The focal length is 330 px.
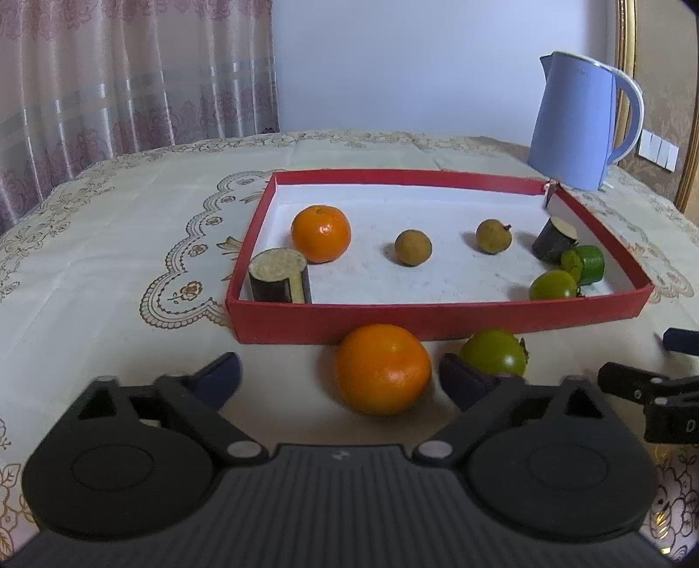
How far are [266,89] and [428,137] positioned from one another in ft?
2.814

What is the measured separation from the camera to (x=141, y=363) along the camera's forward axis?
6.33 inches

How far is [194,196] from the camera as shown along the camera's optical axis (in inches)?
13.62

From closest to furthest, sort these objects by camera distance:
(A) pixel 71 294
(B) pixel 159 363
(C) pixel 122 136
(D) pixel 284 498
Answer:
(D) pixel 284 498 → (B) pixel 159 363 → (A) pixel 71 294 → (C) pixel 122 136

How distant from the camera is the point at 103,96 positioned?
0.553 m

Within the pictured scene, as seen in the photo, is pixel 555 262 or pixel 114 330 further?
pixel 555 262

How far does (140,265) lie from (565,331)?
33.0 cm

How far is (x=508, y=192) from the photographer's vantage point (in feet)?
1.037

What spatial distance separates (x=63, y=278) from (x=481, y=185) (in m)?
0.427

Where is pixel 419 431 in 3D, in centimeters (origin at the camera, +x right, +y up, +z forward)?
(3.6, -7.1, 13.7)

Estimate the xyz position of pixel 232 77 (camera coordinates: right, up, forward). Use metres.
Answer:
(-0.394, 0.722, 0.967)

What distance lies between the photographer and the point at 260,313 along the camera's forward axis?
0.523ft

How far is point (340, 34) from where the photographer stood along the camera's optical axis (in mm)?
921

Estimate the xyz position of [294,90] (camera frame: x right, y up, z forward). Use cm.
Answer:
(-18.2, 72.4, 110.9)

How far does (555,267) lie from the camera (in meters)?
0.241

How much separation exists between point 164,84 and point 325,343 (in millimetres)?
917

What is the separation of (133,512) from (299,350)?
0.460ft

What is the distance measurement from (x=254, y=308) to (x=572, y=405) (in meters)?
0.142

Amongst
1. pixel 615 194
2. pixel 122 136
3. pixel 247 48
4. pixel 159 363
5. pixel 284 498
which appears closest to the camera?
pixel 284 498

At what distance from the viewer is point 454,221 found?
290 mm

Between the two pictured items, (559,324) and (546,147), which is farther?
(546,147)

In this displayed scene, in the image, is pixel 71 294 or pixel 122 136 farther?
pixel 122 136

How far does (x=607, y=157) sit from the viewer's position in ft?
1.277
